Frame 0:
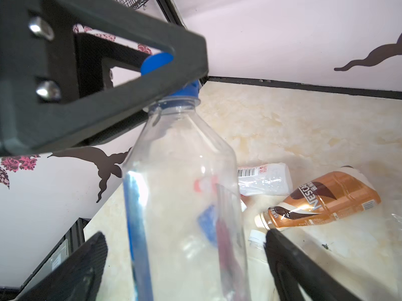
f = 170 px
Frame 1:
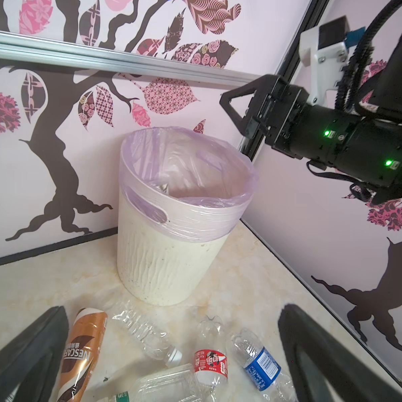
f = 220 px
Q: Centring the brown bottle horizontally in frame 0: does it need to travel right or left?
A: left
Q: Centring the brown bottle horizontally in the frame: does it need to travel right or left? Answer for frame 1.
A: right
